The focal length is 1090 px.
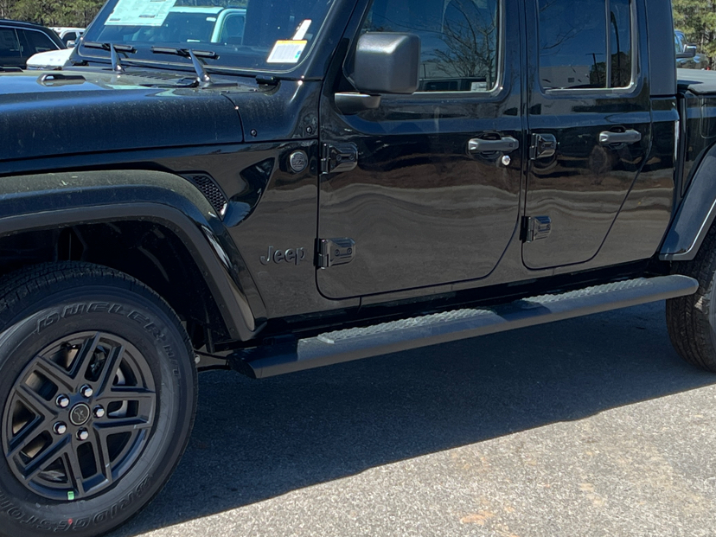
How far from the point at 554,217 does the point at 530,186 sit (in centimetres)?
23

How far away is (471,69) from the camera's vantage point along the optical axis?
4.29 m

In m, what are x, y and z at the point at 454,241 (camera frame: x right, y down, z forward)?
(0.37, -0.11, 4.25)

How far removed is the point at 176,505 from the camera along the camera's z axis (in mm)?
3746

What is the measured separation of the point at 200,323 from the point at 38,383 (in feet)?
2.23

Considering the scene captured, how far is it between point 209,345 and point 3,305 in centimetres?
88

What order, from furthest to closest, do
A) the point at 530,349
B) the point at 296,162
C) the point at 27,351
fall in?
the point at 530,349 → the point at 296,162 → the point at 27,351

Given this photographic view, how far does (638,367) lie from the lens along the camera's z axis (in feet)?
18.7

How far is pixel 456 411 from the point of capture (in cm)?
485

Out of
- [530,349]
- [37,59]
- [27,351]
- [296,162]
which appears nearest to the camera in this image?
[27,351]

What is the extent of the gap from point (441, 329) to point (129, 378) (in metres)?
1.27

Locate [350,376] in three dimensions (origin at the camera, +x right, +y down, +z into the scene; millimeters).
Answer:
(-37, 511, 5234)

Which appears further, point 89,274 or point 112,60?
point 112,60

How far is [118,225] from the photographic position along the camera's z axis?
11.5 feet

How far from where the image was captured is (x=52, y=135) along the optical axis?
3.24 meters

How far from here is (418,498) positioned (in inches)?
154

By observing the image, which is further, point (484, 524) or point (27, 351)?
point (484, 524)

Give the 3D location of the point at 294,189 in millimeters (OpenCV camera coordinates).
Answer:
(-218, -270, 3727)

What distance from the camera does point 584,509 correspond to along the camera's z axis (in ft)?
12.8

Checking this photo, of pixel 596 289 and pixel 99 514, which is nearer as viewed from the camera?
pixel 99 514

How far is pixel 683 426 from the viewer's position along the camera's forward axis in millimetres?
4824

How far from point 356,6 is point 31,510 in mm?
2044

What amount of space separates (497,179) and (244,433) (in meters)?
1.44
